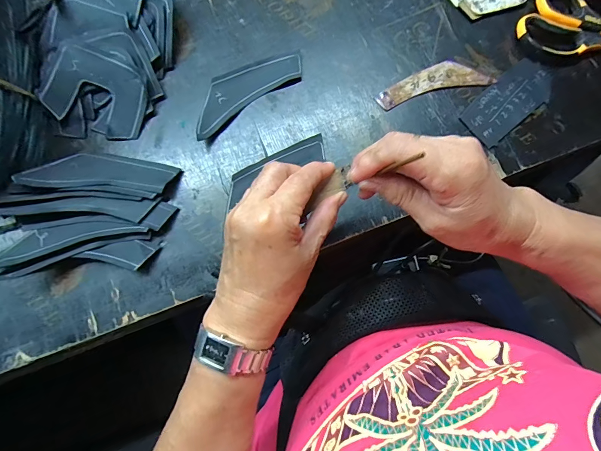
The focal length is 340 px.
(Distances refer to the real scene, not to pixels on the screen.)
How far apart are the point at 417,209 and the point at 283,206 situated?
0.300 feet

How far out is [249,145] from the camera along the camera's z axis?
355mm

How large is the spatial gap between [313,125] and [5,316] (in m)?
0.344

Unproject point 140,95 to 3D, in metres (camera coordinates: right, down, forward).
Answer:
(-0.159, -0.130, 0.352)

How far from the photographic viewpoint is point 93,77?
13.75 inches

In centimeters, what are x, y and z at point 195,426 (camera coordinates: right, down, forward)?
(-7.2, 13.9, 23.9)

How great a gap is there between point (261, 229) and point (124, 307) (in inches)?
7.63

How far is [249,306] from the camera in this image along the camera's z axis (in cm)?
23.2

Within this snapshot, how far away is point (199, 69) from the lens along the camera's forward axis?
1.217 feet

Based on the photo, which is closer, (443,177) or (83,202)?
(443,177)

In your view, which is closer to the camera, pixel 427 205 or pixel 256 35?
pixel 427 205

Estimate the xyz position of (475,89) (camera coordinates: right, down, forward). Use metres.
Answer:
(0.189, -0.147, 0.352)

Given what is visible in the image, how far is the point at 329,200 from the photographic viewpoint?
0.854 feet

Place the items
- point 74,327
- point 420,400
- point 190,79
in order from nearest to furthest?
point 420,400, point 74,327, point 190,79

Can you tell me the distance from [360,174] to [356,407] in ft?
0.525

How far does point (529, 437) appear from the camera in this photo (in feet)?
0.543

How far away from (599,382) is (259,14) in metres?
0.438

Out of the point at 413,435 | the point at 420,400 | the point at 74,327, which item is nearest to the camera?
the point at 413,435

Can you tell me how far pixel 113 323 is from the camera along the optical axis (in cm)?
32.6

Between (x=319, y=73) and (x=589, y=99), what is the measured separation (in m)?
0.296

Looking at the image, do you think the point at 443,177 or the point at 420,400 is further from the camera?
the point at 420,400

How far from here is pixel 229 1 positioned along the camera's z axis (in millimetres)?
387

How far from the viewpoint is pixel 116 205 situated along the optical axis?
13.15 inches
